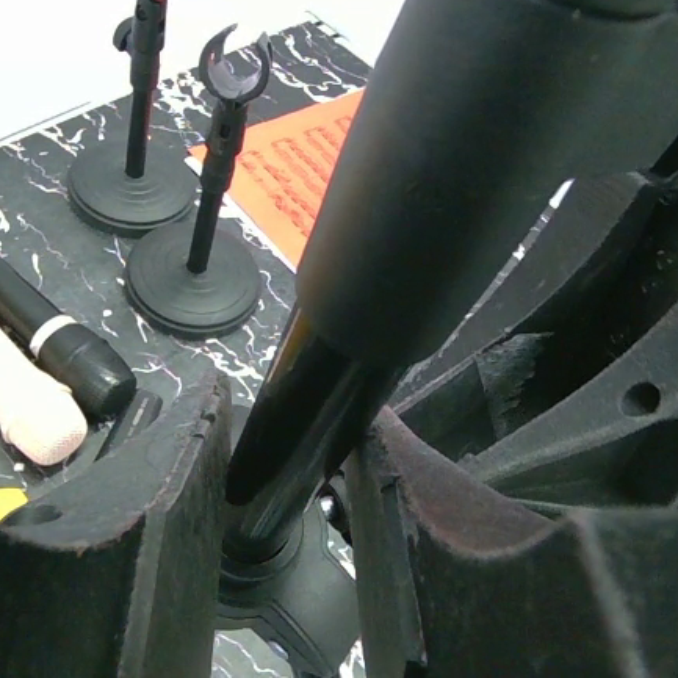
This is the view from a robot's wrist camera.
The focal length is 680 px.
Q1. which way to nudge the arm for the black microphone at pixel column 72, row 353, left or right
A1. left

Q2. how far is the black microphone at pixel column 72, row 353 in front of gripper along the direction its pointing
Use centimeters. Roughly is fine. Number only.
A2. 19

